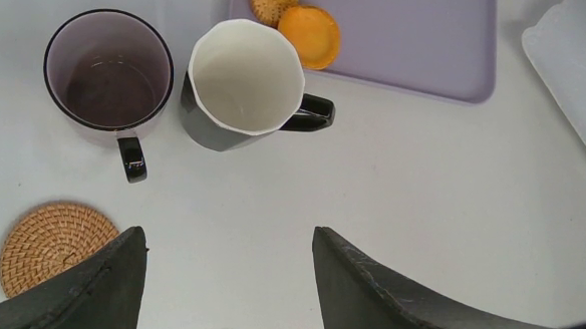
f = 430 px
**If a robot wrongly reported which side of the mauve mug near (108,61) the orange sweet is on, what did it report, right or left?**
Left

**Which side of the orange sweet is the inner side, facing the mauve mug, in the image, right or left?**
Left

